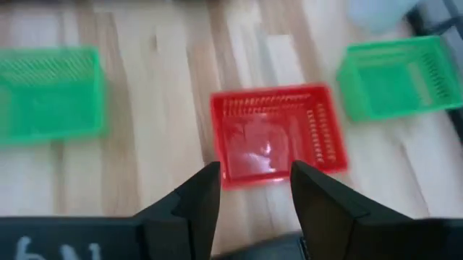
Input: I need the width of the red basket seen at [278, 133].
Output: Width-wise, the red basket seen at [278, 133] comes in at 6.2 inches.
